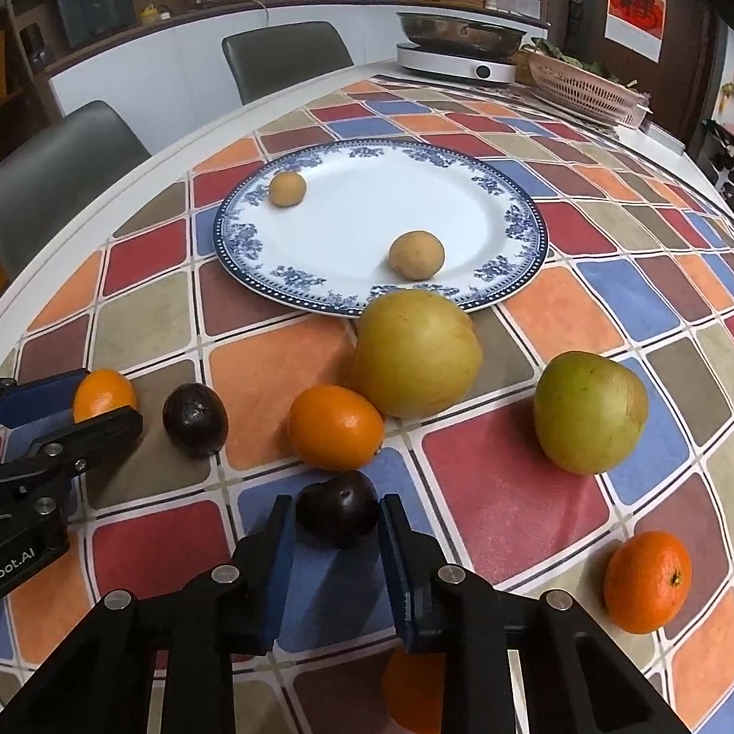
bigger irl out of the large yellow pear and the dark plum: the large yellow pear
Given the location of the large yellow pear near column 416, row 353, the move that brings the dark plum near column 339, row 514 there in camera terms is 2.5 centimeters right, 5.2 centimeters up and 0.4 centimeters forward.
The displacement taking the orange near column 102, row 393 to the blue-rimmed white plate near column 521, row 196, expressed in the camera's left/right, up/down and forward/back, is 23.6 centimeters right, 14.5 centimeters up and 6.8 centimeters forward.
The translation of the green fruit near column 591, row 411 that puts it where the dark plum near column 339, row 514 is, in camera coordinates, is 8.6 centimeters left, 3.3 centimeters down and 1.1 centimeters forward.
